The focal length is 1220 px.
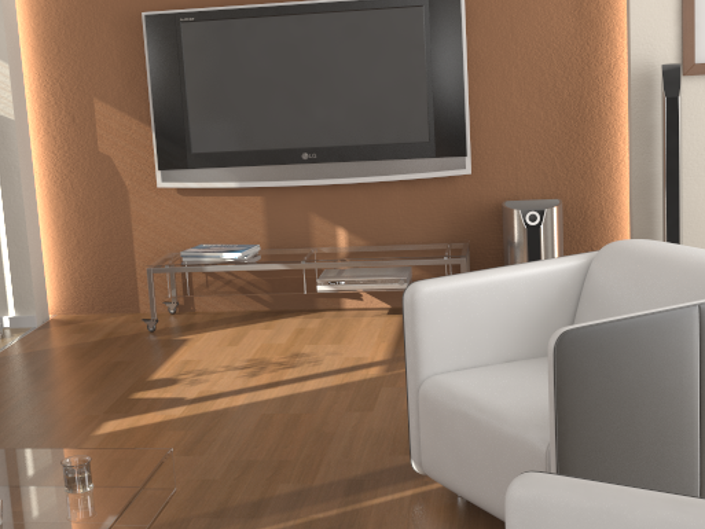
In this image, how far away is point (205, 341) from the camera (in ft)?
18.9

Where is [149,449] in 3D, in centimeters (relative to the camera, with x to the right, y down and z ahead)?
(-57, 52, 338)

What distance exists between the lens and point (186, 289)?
6.09 metres

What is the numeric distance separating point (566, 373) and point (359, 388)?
1.93 metres

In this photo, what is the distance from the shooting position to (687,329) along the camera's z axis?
10.5 feet

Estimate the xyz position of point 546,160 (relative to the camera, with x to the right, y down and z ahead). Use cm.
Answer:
(95, -51, 600)

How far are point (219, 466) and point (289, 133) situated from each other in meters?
2.37

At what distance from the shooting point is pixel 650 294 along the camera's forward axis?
3604 millimetres

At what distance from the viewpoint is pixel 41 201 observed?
6386 mm

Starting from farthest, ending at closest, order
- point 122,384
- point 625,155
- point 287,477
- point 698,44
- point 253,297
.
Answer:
point 253,297 → point 625,155 → point 698,44 → point 122,384 → point 287,477

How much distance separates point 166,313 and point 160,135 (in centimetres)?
95

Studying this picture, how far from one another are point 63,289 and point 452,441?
11.5ft

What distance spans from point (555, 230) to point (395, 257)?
768 mm

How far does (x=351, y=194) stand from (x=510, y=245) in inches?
34.2

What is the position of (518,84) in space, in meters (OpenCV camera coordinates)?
(0.80, -0.87, 5.94)

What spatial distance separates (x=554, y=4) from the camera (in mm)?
5849

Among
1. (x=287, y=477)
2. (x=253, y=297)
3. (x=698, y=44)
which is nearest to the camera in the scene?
(x=287, y=477)

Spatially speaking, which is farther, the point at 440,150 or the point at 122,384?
the point at 440,150

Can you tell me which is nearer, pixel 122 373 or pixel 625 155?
pixel 122 373

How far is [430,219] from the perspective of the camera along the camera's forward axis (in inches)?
241

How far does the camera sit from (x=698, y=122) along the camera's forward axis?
5.63m

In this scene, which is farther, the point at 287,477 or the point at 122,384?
the point at 122,384

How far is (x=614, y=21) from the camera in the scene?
583cm
